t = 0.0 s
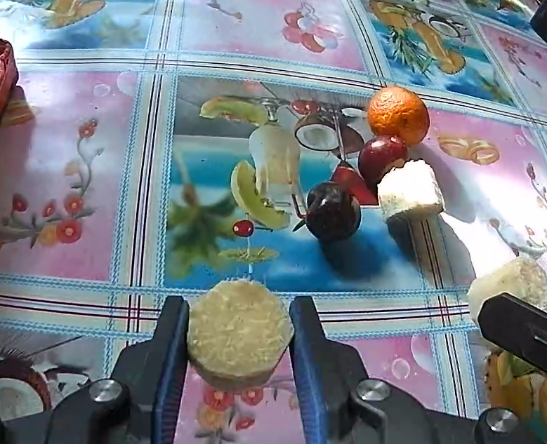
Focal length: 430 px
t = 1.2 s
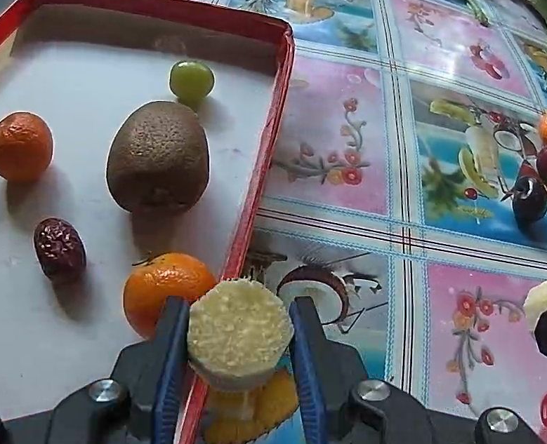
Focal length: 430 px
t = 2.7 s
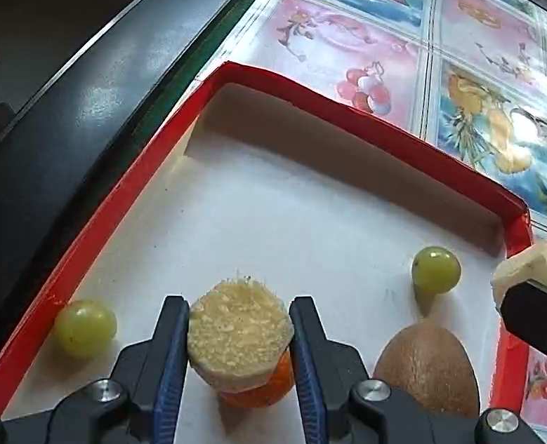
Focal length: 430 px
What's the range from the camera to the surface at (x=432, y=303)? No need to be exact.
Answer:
21 centimetres
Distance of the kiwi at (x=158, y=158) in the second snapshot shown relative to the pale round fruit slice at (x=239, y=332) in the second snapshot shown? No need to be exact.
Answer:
9 centimetres
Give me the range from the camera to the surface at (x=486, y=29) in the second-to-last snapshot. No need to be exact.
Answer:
37 centimetres
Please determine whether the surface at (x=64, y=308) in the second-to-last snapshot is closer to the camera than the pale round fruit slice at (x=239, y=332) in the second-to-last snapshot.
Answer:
Nope
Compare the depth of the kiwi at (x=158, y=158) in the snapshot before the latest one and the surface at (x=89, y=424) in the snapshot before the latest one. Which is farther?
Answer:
The kiwi at (x=158, y=158) in the snapshot before the latest one
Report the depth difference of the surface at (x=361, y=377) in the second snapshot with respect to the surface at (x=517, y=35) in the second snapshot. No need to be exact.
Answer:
-30 centimetres
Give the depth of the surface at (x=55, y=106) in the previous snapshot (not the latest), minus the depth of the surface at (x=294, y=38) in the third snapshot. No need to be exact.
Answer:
-7 centimetres
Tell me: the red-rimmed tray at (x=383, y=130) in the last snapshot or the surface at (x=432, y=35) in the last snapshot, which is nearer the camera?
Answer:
The red-rimmed tray at (x=383, y=130) in the last snapshot
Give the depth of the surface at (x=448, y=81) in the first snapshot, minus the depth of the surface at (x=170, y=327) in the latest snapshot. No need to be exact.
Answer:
19 centimetres
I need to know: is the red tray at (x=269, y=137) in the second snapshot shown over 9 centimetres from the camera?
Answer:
Yep
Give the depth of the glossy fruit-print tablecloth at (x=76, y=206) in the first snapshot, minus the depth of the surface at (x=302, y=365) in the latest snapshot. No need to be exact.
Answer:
8 centimetres
